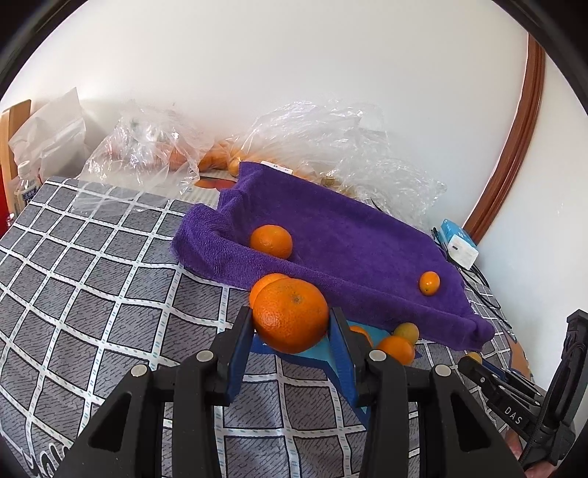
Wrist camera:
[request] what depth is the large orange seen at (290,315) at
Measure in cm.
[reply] ~10.1 cm
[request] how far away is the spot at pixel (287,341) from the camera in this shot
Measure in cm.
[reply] ~9.9 cm
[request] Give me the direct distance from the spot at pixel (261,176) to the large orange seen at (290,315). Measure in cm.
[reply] ~24.5 cm
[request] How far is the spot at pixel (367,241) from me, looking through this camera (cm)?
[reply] ~32.6 cm
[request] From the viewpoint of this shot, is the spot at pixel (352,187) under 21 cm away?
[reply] no
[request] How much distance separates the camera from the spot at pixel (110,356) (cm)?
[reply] ~9.9 cm
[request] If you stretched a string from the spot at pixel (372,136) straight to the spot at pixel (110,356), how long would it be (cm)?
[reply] ~51.8 cm
